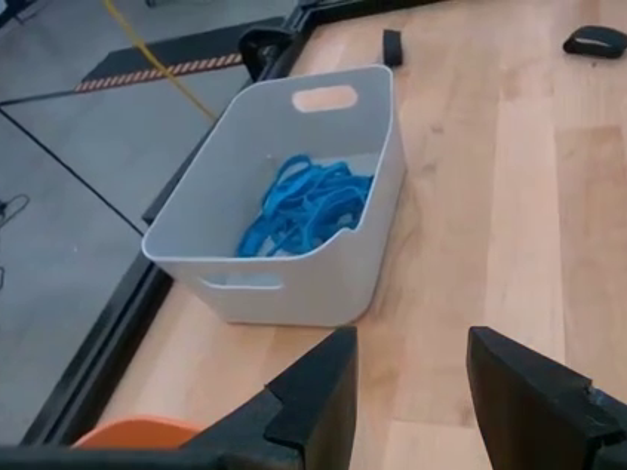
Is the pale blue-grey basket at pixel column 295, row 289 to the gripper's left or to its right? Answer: left
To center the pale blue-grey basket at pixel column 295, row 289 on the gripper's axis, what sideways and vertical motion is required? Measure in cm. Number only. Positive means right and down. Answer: [-5.7, 5.3]
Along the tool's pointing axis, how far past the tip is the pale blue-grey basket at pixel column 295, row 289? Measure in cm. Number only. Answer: 16.9
